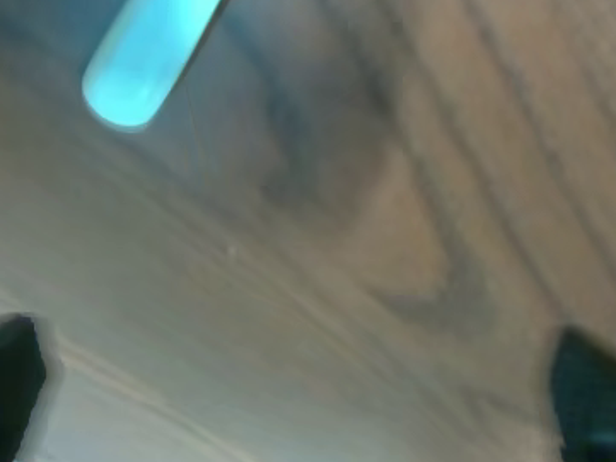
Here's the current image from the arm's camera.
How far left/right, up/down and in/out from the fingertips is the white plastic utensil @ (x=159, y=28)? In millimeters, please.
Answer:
left: 33, up: 44, forward: 69
